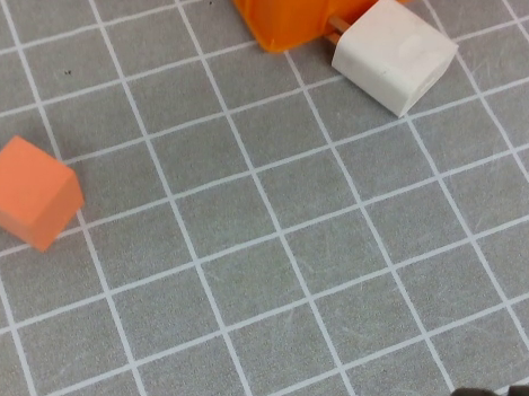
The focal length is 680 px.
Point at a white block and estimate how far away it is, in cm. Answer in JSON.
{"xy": [391, 54], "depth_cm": 40.6}
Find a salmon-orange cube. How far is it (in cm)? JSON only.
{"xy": [31, 194], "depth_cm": 33.3}
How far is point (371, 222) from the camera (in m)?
0.396
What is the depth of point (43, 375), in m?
0.351
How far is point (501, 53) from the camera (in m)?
0.445
